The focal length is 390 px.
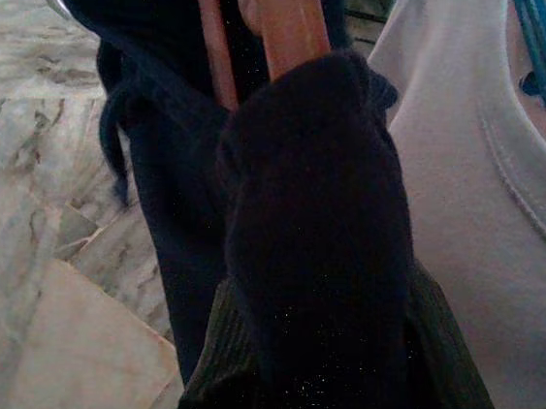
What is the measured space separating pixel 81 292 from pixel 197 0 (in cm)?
78.7

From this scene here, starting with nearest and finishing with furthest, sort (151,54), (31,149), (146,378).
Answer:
(151,54)
(146,378)
(31,149)

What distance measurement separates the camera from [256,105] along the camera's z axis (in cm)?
6.0

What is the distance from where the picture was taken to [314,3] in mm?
70

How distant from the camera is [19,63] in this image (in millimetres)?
1089

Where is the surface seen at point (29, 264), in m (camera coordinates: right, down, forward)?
(-0.487, 0.119, 0.798)

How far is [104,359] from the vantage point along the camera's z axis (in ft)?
2.356

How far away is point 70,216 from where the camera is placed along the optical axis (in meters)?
0.859

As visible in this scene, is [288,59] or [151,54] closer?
[288,59]

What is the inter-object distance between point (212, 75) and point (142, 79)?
24 millimetres

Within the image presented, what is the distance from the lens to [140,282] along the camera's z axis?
2.613 ft

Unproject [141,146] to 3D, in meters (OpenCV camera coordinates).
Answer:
(-0.041, -0.018, 0.124)

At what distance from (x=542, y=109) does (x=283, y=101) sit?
0.155 meters

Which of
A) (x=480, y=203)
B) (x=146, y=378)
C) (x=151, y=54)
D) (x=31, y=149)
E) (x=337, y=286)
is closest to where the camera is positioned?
(x=337, y=286)

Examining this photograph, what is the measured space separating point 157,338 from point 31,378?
8.39 inches

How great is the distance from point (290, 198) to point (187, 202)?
7.0 cm

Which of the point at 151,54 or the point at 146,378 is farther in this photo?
the point at 146,378

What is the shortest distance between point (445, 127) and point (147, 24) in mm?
119

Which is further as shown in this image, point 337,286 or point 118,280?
point 118,280

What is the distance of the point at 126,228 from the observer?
85.6cm

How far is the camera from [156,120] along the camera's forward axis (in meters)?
0.121

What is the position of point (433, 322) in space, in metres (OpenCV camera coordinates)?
(0.025, 0.018, 0.061)

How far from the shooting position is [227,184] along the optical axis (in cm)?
6.2
